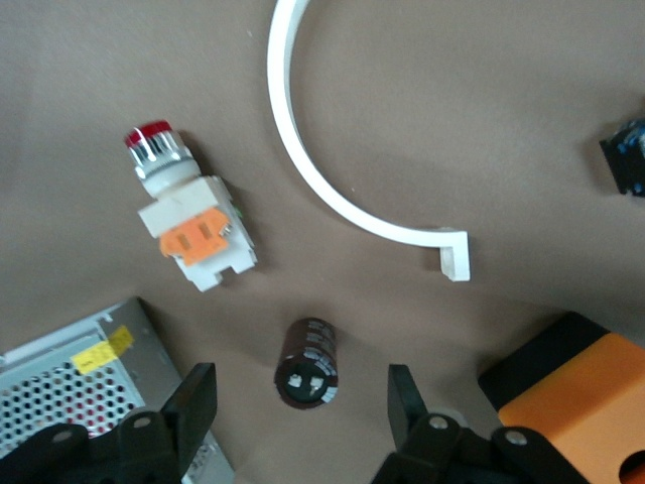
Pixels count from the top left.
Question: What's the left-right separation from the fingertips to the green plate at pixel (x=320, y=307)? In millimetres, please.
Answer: can't see any green plate

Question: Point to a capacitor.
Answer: (x=307, y=363)

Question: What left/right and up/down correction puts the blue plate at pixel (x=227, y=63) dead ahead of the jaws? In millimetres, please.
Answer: no blue plate in view

